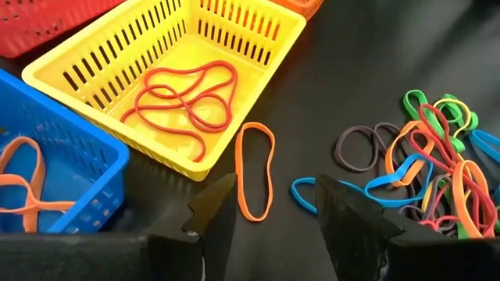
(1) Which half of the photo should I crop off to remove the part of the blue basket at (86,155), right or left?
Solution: Left.
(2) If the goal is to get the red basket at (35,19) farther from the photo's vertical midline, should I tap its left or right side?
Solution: Right.
